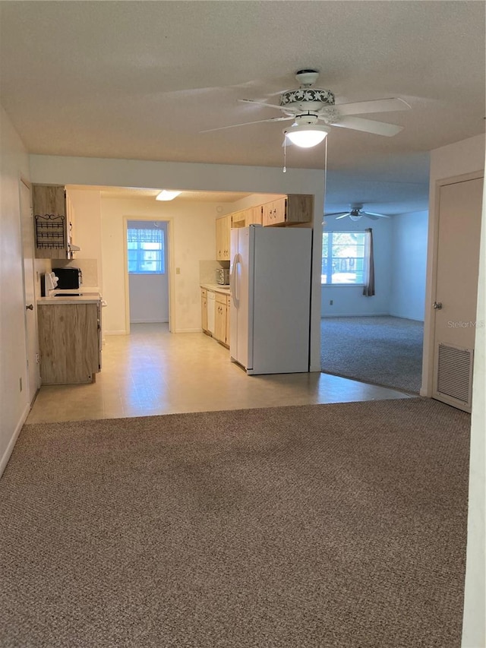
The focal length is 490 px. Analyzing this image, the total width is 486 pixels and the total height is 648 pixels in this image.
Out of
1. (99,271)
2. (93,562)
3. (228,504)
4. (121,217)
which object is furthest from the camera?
(121,217)

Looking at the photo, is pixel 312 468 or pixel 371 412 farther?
pixel 371 412

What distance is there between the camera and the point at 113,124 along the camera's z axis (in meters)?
3.93

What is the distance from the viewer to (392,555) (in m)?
2.32

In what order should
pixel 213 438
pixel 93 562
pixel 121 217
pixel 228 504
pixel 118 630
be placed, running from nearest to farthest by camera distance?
pixel 118 630
pixel 93 562
pixel 228 504
pixel 213 438
pixel 121 217

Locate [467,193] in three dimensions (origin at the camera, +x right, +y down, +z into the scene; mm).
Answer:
(2025, -1179, 4457)

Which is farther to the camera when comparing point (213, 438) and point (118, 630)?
point (213, 438)

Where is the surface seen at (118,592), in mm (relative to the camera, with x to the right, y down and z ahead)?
(-514, 1112, 2043)

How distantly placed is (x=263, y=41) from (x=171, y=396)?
11.4 feet

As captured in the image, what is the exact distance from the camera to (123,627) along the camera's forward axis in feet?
6.05

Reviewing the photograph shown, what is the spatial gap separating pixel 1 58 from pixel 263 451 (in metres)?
2.90

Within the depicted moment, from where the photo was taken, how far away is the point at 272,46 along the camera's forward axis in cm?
246

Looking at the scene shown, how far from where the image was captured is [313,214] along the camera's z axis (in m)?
6.02

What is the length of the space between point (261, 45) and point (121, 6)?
2.31 ft

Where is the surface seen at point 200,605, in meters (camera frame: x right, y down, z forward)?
(-0.17, 1.12, 1.97)

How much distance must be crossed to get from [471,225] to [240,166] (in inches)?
104

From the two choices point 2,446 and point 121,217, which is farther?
point 121,217

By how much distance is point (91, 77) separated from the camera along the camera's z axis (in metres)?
2.90

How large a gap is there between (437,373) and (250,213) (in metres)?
3.64

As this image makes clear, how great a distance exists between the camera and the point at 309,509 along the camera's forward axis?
9.02 ft

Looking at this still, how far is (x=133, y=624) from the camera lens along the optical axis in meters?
1.86

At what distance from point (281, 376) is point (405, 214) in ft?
24.7

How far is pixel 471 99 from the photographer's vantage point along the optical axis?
3.28 m
